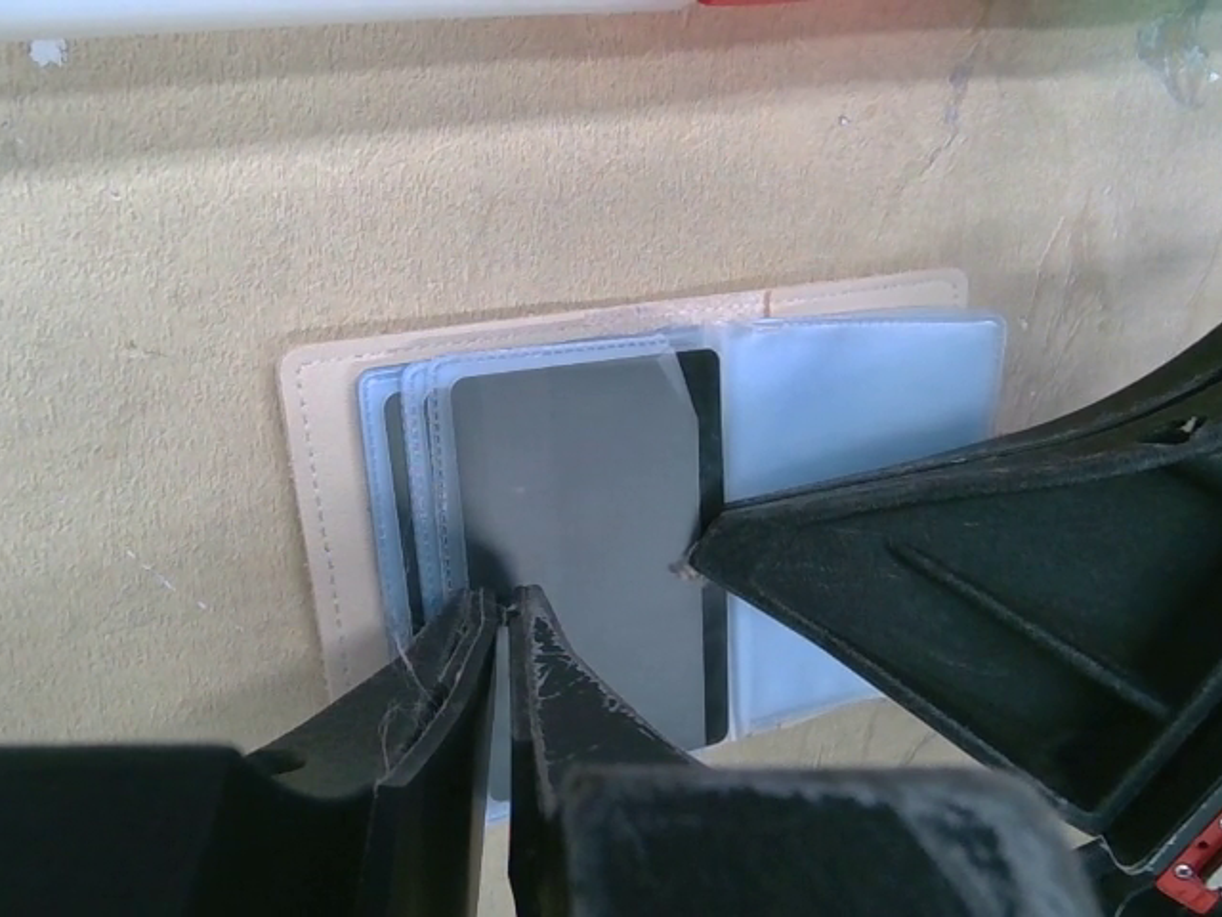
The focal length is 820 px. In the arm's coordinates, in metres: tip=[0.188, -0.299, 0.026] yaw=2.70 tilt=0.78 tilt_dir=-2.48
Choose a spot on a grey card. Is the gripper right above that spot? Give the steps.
Grey card: pixel (581, 535)
Going straight down, the gripper lands at: (470, 581)
Offset right in the picture ≈ 0.021 m
Offset up in the picture ≈ 0.009 m
Picture right, in the arm's axes = (cos(yaw), sin(yaw)) = (cos(2.70), sin(2.70)) = (-0.904, 0.427)
Picture up, in the arm's axes = (-sin(yaw), cos(yaw)) = (-0.427, -0.904)
Move = offset right × picture right + offset up × picture up = 0.021 × (-0.904, 0.427) + 0.009 × (-0.427, -0.904) = (-0.023, 0.001) m
Goal = tip + move = (0.188, -0.299) + (-0.023, 0.001) = (0.165, -0.298) m
Distance to move = √((-0.023)² + 0.001²) = 0.023 m
Lined up (within 0.02 m)? 0.023 ≥ 0.02, so no
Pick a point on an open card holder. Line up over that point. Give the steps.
Open card holder: pixel (317, 497)
Going straight down, the gripper lands at: (470, 581)
Offset right in the picture ≈ -0.029 m
Offset up in the picture ≈ 0.019 m
Picture right, in the arm's axes = (cos(yaw), sin(yaw)) = (cos(2.70), sin(2.70)) = (-0.904, 0.427)
Picture up, in the arm's axes = (-sin(yaw), cos(yaw)) = (-0.427, -0.904)
Move = offset right × picture right + offset up × picture up = -0.029 × (-0.904, 0.427) + 0.019 × (-0.427, -0.904) = (0.018, -0.030) m
Goal = tip + move = (0.188, -0.299) + (0.018, -0.030) = (0.206, -0.329) m
Distance to move = √(0.018² + (-0.030)²) = 0.035 m
Lined up to begin with (within 0.02 m)? 0.035 ≥ 0.02, so no
